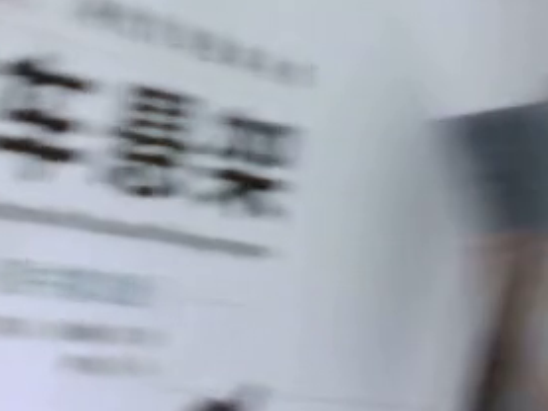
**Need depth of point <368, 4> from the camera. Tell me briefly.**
It's 27.9 cm away.

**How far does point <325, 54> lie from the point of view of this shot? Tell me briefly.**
Roughly 27.2 cm.

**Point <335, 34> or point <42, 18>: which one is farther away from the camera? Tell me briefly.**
Point <335, 34>, by depth.

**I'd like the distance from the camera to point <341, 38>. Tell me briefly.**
Roughly 27.5 cm.

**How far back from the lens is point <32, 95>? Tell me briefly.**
About 22.3 cm.

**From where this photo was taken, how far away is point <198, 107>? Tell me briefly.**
The depth is 25.2 cm.

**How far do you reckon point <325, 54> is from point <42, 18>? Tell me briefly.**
Looks like 7.4 cm.

